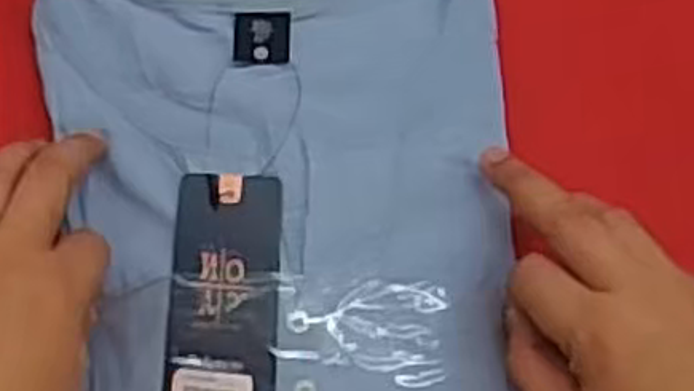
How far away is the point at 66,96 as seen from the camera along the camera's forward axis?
1.683 ft

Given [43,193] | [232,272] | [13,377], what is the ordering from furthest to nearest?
[232,272] > [43,193] > [13,377]

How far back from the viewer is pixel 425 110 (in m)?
0.52

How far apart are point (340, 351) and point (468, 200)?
9.3cm

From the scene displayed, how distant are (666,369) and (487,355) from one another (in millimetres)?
90

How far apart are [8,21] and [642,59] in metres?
0.33

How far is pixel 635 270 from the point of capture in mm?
465

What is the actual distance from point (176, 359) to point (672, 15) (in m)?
0.33

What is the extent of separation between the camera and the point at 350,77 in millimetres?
518

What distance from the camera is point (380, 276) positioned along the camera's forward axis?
50.0 cm

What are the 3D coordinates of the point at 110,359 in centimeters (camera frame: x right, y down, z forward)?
(-10.5, 7.3, 50.2)

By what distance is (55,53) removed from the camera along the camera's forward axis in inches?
20.29

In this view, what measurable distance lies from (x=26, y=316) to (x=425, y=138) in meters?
0.20

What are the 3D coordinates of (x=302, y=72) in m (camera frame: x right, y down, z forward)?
(-0.020, -0.055, 0.515)

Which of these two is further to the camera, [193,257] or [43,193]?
[193,257]

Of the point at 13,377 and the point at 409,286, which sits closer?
the point at 13,377

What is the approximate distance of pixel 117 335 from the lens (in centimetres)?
50.1

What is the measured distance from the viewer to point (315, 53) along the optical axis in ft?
1.70

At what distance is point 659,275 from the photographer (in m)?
0.47

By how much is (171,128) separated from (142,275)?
0.219 ft

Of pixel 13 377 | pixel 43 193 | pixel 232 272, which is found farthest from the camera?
pixel 232 272

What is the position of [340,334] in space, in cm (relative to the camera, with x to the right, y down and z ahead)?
(-0.3, 6.0, 49.0)

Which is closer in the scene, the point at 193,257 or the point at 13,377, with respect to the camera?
the point at 13,377
